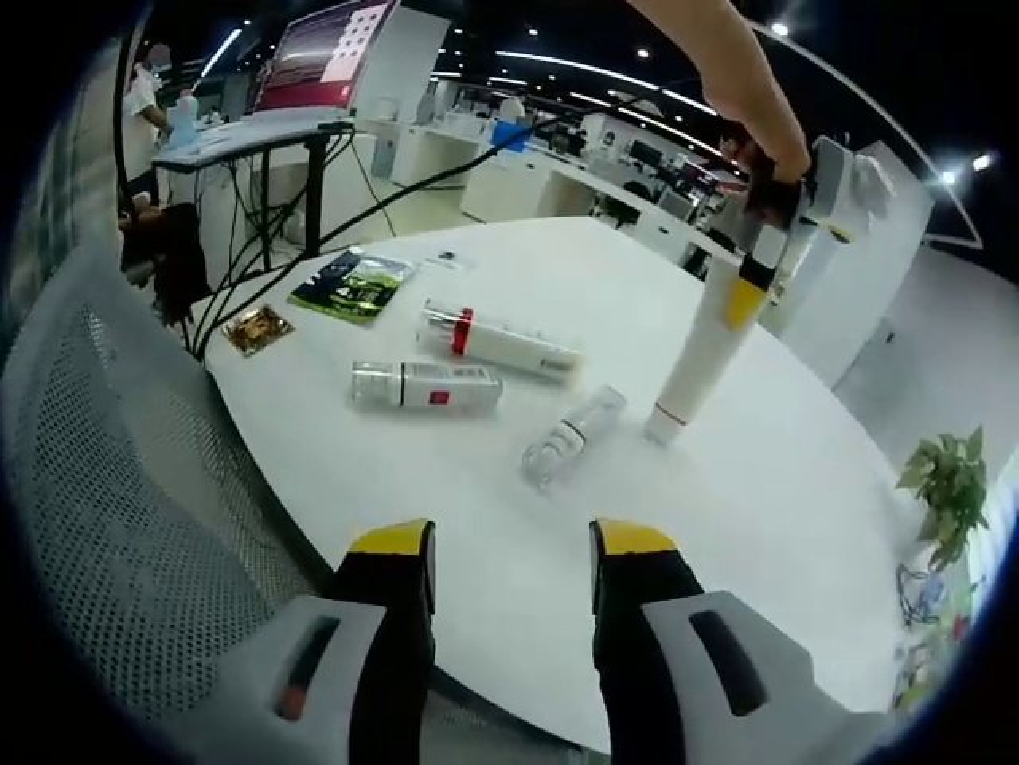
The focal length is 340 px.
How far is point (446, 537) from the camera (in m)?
0.194
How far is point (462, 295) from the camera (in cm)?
41.3
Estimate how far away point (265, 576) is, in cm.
13.2
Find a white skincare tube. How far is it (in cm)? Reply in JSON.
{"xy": [468, 333], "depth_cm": 31.6}
